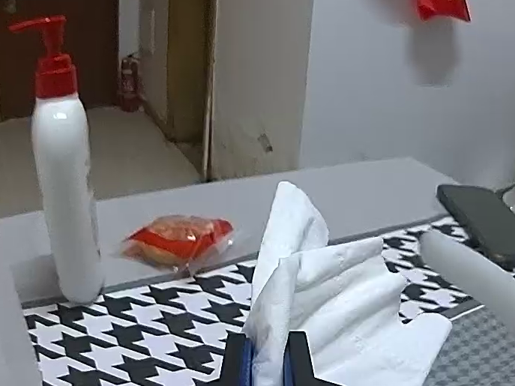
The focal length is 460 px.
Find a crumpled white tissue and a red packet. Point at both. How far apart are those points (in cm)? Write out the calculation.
Crumpled white tissue: at (336, 306), depth: about 14.5 cm
Red packet: at (179, 238), depth: about 36.6 cm
Offset across the image: about 9.2 cm
Depth offset = 36.6 - 14.5 = 22.1 cm
Distance = sqrt(offset across the image^2 + depth offset^2) = sqrt(9.2^2 + 22.1^2) = 23.9 cm
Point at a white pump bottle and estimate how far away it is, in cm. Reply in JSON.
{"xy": [67, 186], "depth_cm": 27.5}
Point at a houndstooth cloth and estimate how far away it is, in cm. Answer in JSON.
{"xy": [127, 351], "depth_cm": 28.2}
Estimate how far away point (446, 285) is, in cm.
36.5
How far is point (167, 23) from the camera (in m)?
2.544
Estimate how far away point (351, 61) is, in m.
1.366
